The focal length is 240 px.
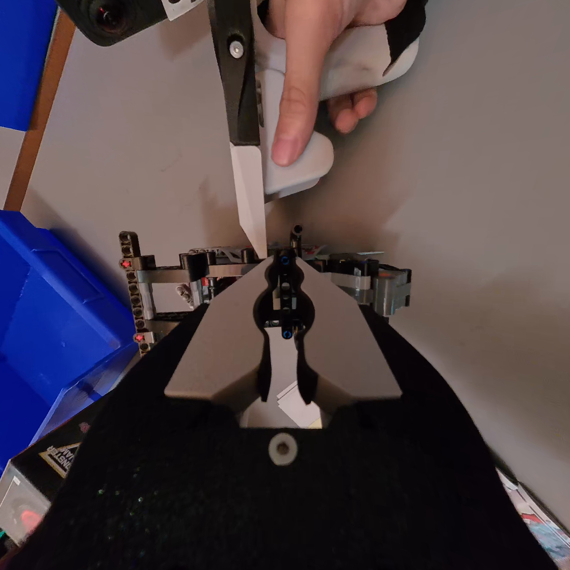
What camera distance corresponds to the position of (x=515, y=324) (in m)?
0.188

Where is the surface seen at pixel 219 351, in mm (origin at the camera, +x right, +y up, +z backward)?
(-21, -21, -76)

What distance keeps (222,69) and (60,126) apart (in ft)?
0.908

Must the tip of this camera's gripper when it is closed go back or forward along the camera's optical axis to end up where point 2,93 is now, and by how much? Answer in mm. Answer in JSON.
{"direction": "forward", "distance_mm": 85}

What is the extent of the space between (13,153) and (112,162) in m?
0.151

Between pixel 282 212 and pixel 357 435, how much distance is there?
0.194 m

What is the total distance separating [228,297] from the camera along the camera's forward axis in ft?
0.331

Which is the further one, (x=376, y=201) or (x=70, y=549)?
(x=376, y=201)

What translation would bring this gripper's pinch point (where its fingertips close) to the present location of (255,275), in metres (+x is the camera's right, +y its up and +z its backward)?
(-0.014, -0.010, 0.038)

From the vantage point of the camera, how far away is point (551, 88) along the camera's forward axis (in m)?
0.153

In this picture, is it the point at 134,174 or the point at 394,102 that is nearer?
the point at 394,102

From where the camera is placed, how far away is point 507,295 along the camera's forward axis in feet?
0.608

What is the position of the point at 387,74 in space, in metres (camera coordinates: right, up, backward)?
(0.063, 0.129, -0.147)

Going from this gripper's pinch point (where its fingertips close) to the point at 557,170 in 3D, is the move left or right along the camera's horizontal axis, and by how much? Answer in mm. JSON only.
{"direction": "right", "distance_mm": 184}

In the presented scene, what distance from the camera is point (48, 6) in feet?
0.743

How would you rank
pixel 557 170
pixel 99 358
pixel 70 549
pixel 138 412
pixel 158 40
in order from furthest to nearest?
pixel 99 358
pixel 158 40
pixel 557 170
pixel 138 412
pixel 70 549

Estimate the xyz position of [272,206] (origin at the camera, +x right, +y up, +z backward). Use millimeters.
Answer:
(-11, 72, -219)

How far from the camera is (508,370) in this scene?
19.7cm

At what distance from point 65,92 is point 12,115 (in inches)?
2.52

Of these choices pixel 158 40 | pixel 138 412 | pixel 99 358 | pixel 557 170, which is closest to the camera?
pixel 138 412

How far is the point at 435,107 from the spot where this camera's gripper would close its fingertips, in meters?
0.157

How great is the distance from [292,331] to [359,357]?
81 millimetres

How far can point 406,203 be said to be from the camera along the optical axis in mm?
190

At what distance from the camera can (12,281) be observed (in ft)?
1.040

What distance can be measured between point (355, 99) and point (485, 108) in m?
0.092

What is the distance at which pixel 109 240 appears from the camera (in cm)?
28.0

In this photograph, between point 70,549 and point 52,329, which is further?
point 52,329
